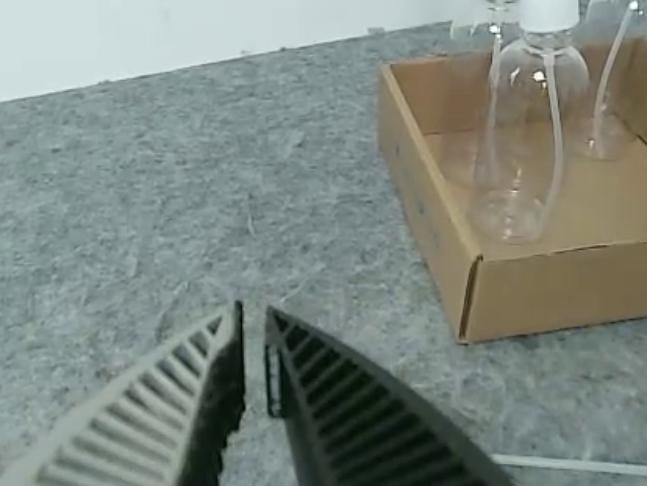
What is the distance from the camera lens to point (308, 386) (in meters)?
0.108

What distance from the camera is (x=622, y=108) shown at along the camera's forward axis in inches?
16.44

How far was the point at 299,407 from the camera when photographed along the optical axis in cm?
10.4

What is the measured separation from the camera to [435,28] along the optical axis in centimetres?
52.9

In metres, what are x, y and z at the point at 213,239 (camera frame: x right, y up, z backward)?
(-0.057, 0.002, -0.365)

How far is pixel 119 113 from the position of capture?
1.504 feet

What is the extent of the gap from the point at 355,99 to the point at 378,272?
161 mm

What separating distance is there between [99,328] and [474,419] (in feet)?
0.557

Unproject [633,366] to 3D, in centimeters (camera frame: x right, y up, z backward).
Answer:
(13.0, -5.1, -30.0)

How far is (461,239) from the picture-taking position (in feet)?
0.927

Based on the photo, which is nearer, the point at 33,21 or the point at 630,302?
the point at 630,302

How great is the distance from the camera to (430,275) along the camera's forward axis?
1.118ft

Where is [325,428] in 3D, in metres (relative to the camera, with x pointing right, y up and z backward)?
(0.000, -0.025, -0.098)

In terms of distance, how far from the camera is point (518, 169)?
379mm

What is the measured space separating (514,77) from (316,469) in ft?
0.827

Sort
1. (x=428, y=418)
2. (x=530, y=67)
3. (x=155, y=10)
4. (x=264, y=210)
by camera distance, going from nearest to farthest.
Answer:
(x=428, y=418), (x=530, y=67), (x=264, y=210), (x=155, y=10)

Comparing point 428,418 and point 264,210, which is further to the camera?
point 264,210

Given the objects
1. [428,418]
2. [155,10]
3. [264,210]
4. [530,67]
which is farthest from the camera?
[155,10]

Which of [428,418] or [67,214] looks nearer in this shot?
[428,418]

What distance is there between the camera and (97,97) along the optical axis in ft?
1.549

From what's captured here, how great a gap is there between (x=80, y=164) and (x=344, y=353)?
1.125 feet

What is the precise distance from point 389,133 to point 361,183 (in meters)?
0.032
